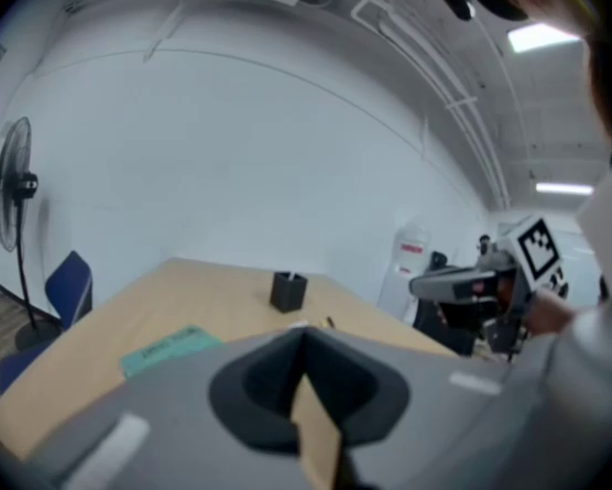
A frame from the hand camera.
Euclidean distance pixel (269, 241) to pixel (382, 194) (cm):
98
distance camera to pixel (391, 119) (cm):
122
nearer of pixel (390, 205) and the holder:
holder
